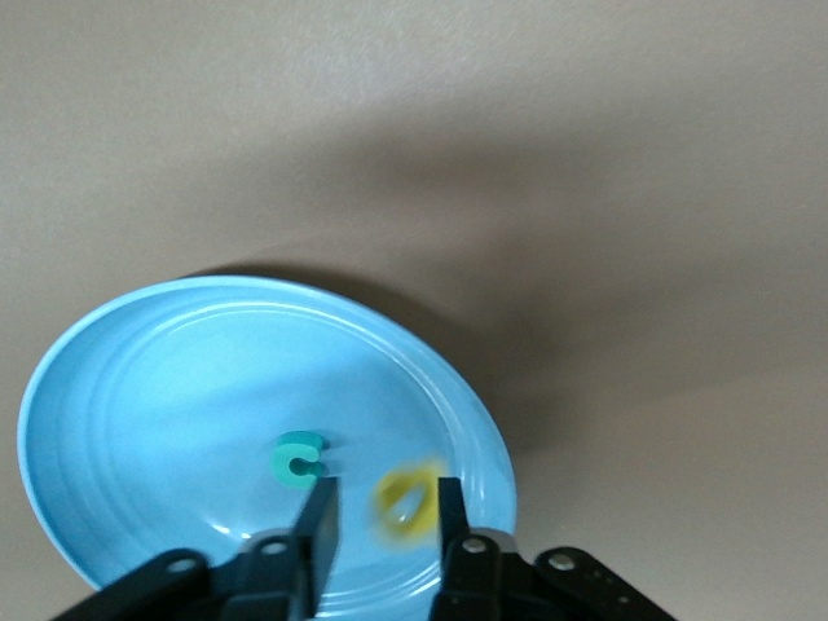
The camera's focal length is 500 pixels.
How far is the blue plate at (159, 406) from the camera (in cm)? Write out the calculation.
Actual size ≈ 18.4 cm
Opposite edges: (21, 412), (511, 474)
Size in the image = sqrt((511 - 21)^2 + (474 - 412)^2) = 494 px
Depth = focal length * actual size / size in the image = 500 * 18.4 / 494 = 18.6 cm
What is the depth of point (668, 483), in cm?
21.9
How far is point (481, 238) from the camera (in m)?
0.18
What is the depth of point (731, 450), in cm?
21.1
